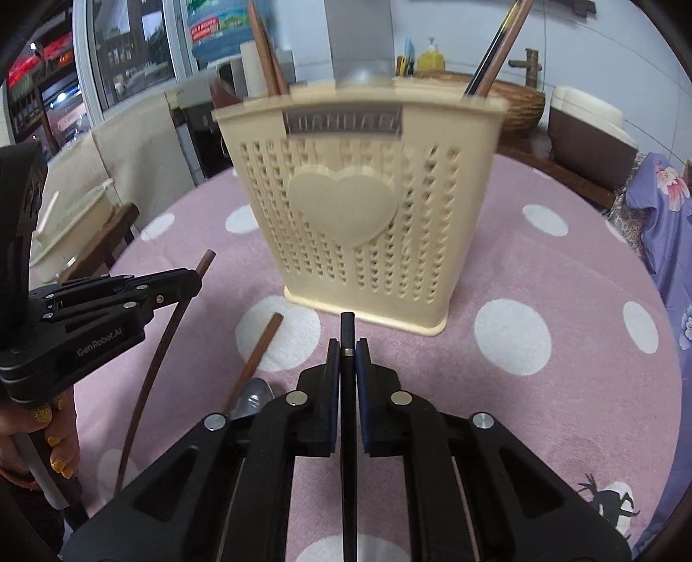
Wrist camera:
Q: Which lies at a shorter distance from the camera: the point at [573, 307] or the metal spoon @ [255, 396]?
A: The nearer one is the metal spoon @ [255, 396].
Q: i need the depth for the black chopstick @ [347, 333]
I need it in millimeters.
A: About 129 millimeters from the camera.
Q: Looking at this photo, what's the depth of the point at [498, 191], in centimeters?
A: Approximately 31.5 centimeters.
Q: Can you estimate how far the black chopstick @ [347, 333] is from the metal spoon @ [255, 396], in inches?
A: About 2.7 inches apart.
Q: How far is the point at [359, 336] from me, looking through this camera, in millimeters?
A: 188 millimeters.
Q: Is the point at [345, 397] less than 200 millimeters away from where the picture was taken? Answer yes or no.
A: yes
